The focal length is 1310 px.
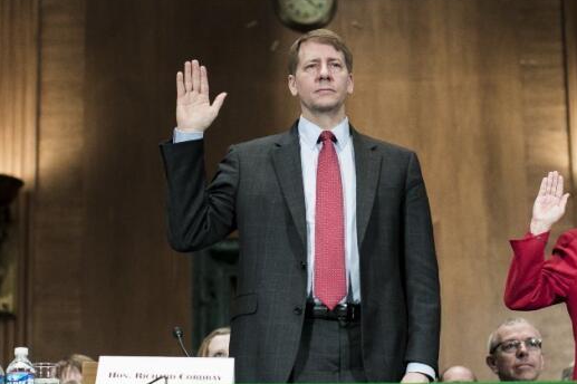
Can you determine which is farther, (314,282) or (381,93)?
(381,93)

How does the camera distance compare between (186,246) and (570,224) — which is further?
(570,224)

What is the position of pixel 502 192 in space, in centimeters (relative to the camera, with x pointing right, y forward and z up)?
(127, 774, 0)

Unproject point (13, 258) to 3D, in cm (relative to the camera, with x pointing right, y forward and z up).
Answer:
(-156, 754, -38)

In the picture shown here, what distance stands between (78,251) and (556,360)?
2813 millimetres

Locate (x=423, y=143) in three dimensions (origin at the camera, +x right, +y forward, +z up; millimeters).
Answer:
(805, 7801, 289)

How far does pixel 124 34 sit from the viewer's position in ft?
25.8

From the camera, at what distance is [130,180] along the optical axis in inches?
304

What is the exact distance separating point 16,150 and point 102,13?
97 cm

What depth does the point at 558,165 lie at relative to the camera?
25.4 feet

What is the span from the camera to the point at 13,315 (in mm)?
7500

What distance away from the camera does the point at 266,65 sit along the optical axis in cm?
784

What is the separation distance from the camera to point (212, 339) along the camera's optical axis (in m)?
5.78

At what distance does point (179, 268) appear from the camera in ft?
25.0

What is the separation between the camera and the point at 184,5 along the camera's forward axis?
790 centimetres

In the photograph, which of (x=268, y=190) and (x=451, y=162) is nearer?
(x=268, y=190)

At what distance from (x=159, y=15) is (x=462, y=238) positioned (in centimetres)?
225

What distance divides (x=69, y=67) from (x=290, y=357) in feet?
16.5

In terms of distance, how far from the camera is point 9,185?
7452mm

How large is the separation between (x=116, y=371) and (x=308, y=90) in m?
1.10

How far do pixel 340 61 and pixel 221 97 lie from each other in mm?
383
